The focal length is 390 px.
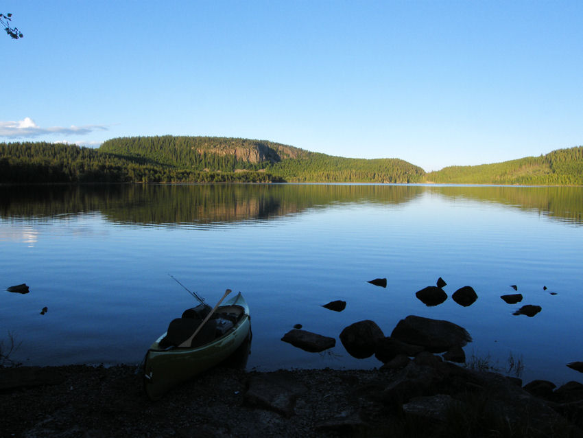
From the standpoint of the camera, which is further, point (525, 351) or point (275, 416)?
point (525, 351)

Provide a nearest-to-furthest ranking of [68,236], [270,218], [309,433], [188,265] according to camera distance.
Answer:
[309,433] < [188,265] < [68,236] < [270,218]

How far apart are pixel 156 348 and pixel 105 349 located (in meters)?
4.06

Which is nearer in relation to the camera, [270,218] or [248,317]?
[248,317]

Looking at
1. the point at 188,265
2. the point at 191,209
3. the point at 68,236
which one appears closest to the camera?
the point at 188,265

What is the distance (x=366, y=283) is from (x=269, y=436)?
1555 centimetres

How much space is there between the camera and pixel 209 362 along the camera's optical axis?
11.9 m

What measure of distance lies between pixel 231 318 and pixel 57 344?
628cm

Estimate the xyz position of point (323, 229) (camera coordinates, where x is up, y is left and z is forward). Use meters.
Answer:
(-1.25, -3.76, 46.12)

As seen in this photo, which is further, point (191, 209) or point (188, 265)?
point (191, 209)

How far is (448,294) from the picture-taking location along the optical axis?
22000 mm

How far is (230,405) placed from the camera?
10367 millimetres

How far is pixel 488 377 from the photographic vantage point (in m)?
10.5

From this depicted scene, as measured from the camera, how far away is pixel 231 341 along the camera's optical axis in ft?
42.2

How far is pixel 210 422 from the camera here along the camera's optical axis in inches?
373

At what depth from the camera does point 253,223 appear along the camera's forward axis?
5050 cm

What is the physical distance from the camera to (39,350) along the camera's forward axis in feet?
45.0

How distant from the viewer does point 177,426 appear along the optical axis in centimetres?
925

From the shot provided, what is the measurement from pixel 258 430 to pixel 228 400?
5.64 feet

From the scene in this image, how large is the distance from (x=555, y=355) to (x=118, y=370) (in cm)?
1526

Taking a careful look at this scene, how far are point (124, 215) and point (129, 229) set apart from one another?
1550cm

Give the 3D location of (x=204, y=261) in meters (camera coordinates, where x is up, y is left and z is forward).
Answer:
(-3.07, 6.32, 28.52)

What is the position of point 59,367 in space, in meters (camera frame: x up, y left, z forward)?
(-4.57, 7.15, 12.05)
